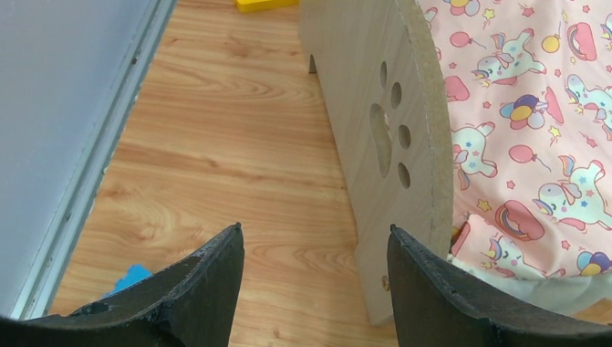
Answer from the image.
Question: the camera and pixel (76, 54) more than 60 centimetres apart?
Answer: no

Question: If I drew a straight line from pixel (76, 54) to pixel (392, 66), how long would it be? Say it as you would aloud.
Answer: forty-one centimetres

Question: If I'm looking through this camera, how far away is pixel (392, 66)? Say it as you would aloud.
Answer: twenty-two centimetres

